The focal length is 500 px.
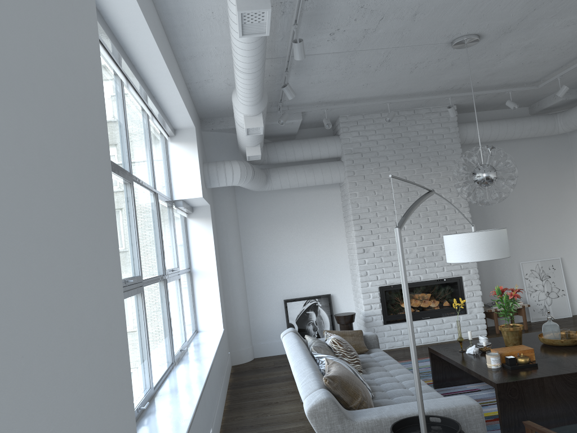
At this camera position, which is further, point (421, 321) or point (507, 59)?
point (421, 321)

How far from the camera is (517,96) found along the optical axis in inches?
274

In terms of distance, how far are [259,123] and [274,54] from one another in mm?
636

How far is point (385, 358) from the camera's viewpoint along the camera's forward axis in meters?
4.56

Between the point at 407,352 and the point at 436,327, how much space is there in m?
0.64

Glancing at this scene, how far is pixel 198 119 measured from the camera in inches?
238

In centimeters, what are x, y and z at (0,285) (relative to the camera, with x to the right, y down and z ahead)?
(-53, 13, 92)

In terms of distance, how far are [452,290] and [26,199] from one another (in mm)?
6470

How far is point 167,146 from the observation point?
214 inches

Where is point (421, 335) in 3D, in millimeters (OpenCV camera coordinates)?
(1785, 1603, 6722)

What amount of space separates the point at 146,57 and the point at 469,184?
113 inches

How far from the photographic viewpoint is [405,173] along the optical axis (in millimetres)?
6874

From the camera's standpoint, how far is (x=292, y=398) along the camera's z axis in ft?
16.5

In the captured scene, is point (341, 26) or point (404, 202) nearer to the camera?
point (341, 26)

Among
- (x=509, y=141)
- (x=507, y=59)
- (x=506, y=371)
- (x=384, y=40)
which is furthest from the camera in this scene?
(x=509, y=141)

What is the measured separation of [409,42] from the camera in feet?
14.9

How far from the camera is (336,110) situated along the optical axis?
659 cm

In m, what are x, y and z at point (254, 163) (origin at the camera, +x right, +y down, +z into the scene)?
(-0.46, -0.72, 6.82)

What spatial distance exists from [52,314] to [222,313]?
5.30 m

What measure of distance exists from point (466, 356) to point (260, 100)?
281 centimetres

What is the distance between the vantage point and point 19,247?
40.0 inches

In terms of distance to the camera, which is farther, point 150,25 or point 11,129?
point 150,25

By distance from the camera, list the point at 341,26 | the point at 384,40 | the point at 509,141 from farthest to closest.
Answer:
1. the point at 509,141
2. the point at 384,40
3. the point at 341,26
